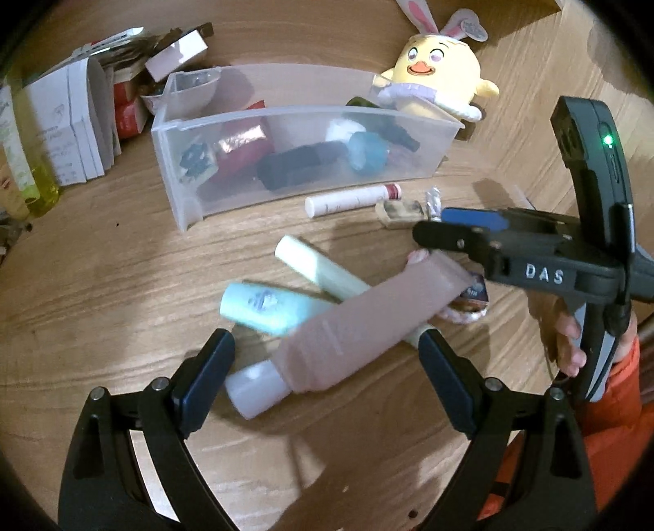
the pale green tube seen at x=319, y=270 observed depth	14 centimeters
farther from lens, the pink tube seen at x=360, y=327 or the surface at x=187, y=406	The pink tube seen at x=360, y=327
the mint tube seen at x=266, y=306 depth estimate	12 centimeters
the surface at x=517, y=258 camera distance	9 centimeters
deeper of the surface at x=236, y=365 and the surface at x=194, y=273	The surface at x=194, y=273
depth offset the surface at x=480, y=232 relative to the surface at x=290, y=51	-16 centimeters
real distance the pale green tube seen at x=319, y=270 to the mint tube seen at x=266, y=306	4 centimeters
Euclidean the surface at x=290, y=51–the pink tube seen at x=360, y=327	40 centimeters
